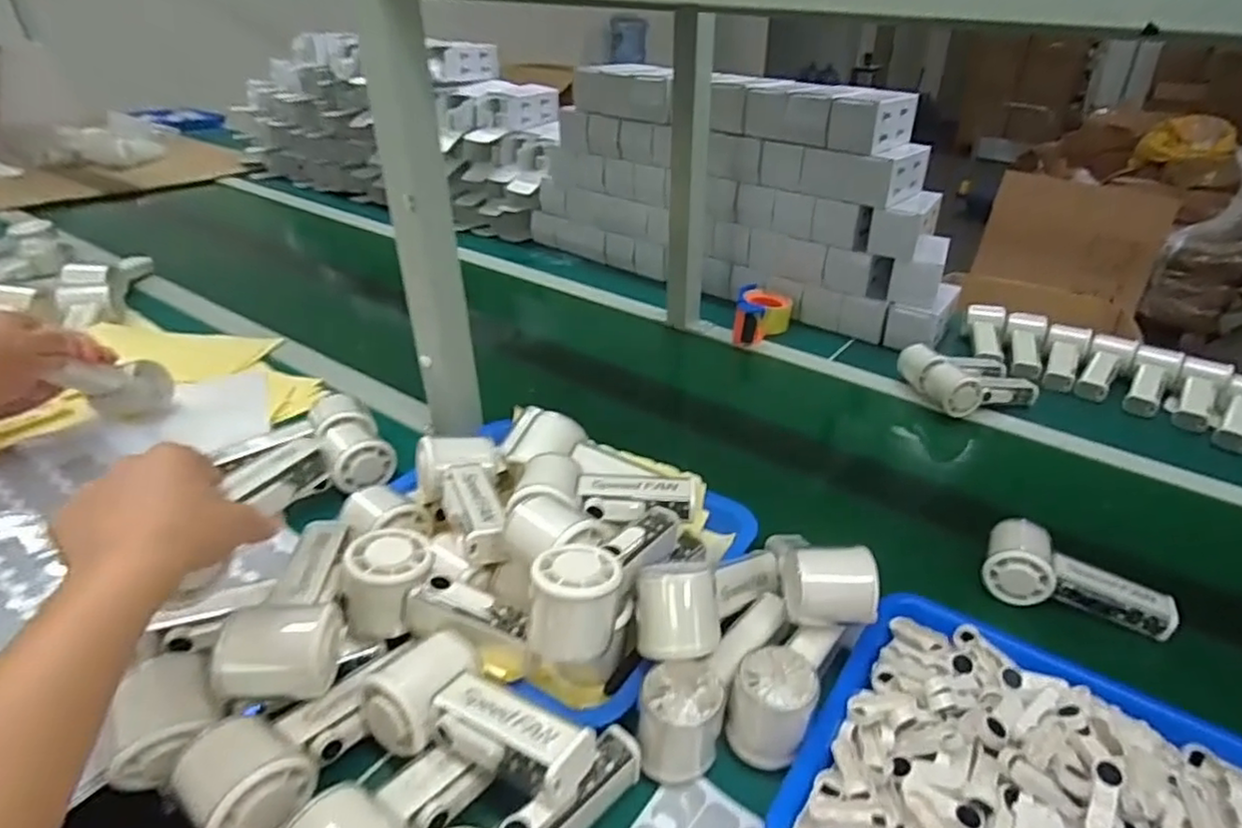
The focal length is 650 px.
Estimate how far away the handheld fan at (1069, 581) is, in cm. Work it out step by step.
Endpoints: (987, 545), (1171, 637)
Actual size ≈ 18.4 cm
Apparent size = √((1171 − 987)² + (637 − 545)²) = 206 px
Distance = focal length × actual size ÷ apparent size = 650 × 18.4 ÷ 206 = 58.1 cm
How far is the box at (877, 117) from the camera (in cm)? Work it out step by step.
Endpoints: (828, 121), (914, 121)
Actual size ≈ 13.2 cm
Apparent size = 914 − 828 = 86 px
Distance = focal length × actual size ÷ apparent size = 650 × 13.2 ÷ 86 = 99.8 cm
